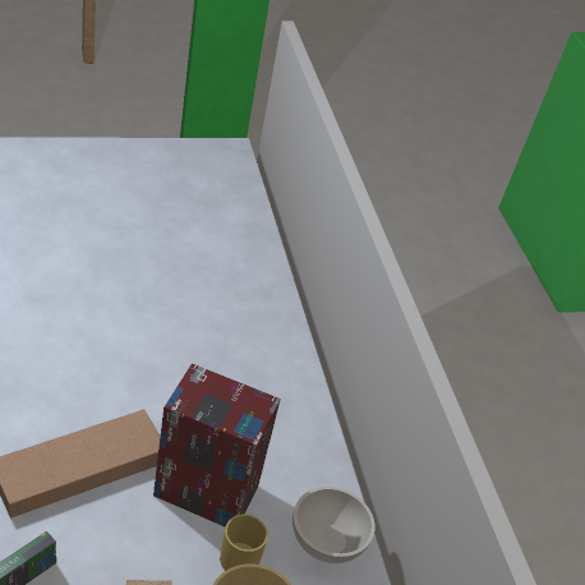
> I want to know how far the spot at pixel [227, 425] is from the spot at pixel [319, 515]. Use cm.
21.6 cm
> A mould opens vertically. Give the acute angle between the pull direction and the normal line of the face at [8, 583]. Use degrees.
89 degrees
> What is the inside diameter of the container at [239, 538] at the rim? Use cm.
4.5 cm
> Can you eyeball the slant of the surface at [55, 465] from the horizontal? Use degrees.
0 degrees
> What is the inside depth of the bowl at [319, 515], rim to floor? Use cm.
4.1 cm
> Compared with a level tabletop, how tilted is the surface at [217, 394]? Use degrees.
0 degrees
